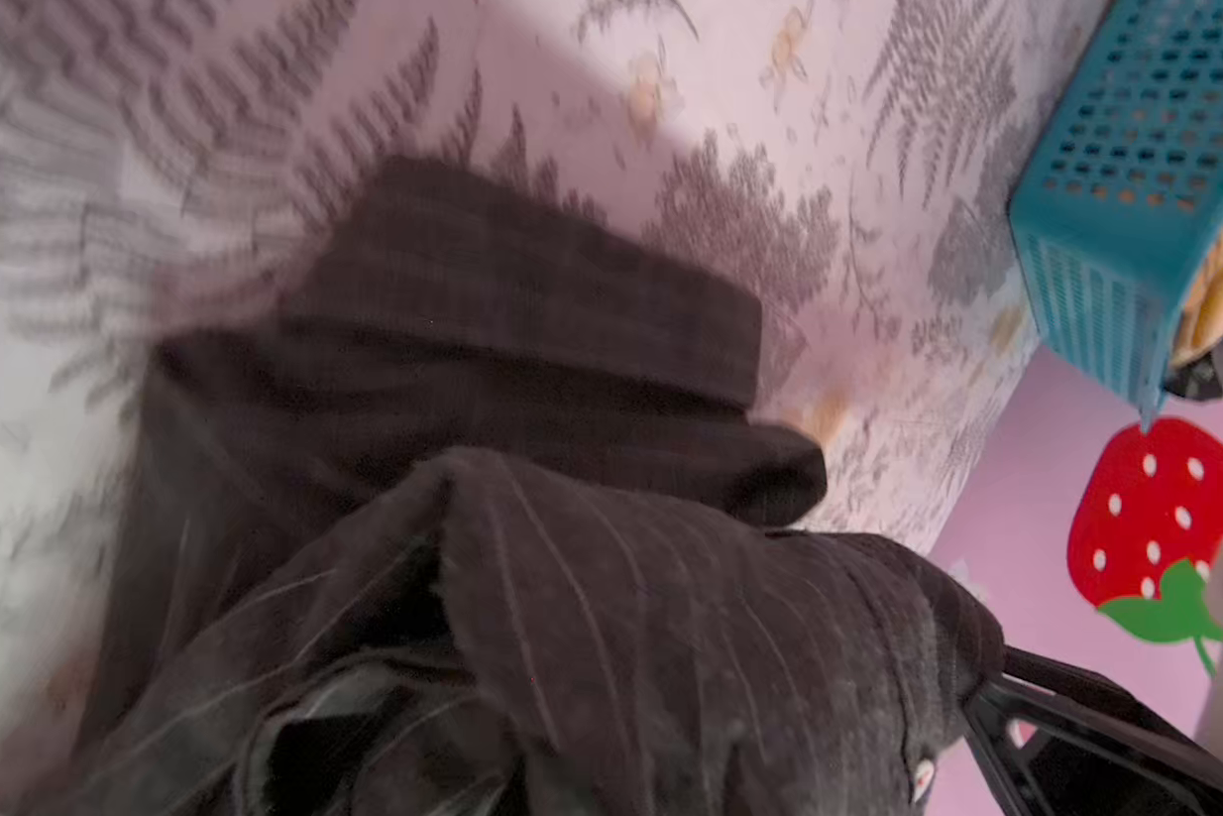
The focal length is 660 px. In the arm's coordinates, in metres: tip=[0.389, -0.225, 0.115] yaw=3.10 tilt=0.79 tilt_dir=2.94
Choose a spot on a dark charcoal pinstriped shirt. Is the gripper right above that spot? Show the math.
Dark charcoal pinstriped shirt: at (534, 775)
Where the gripper would land: (360, 483)
Error right in the image ≈ -0.014 m (measured parallel to the ground, though from here the point appears right of the landing spot)
Error up in the image ≈ 0.012 m (measured parallel to the ground, though from here the point appears below the landing spot)
Image right, in the arm's axes = (cos(yaw), sin(yaw)) = (cos(3.10), sin(3.10)) = (-0.999, 0.042)
Image up, in the arm's axes = (-sin(yaw), cos(yaw)) = (-0.042, -0.999)
Move = error right × image right + error up × image up = -0.014 × (-0.999, 0.042) + 0.012 × (-0.042, -0.999) = (0.013, -0.013) m
Goal = tip + move = (0.389, -0.225) + (0.013, -0.013) = (0.402, -0.238) m
Distance to move = √(0.013² + (-0.013)²) = 0.018 m
Lined up (within 0.02 m)? 0.018 < 0.02, so yes
